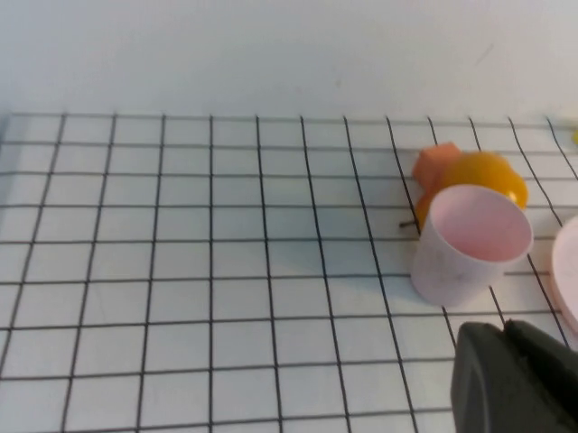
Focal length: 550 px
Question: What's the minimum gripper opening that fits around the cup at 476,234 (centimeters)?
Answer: 7.1 centimeters

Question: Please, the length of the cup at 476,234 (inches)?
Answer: 4.0 inches

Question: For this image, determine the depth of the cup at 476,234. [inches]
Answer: 18.6 inches

